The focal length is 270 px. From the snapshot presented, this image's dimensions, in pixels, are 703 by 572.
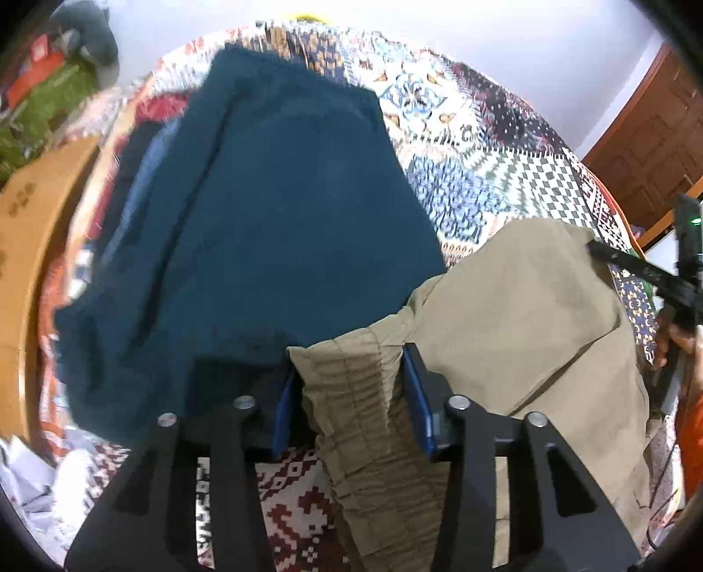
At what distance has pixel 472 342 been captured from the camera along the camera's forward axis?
11.8 centimetres

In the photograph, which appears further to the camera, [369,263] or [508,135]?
[508,135]

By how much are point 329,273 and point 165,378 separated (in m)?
0.107

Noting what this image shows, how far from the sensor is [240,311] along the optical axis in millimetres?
130

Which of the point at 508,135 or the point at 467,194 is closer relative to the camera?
the point at 467,194

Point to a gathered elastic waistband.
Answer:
(519, 308)

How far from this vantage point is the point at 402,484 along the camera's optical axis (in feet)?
0.290

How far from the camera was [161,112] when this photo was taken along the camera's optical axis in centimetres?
19.4

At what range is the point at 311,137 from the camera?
0.604 ft

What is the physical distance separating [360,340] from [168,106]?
1.044 feet

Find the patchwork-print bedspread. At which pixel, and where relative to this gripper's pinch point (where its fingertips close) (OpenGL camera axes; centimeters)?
(462, 132), offset (15.5, 24.8, -18.7)

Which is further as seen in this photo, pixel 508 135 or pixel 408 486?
pixel 508 135

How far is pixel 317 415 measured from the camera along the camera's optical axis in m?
0.104

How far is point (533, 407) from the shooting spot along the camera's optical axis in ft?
0.353

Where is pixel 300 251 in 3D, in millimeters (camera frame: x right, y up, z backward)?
(-30, 18, -151)

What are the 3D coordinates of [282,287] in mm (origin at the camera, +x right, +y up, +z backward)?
(-37, -2, -141)

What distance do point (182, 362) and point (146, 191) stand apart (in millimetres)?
111

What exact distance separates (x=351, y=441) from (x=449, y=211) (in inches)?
7.22

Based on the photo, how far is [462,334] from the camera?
4.74 inches
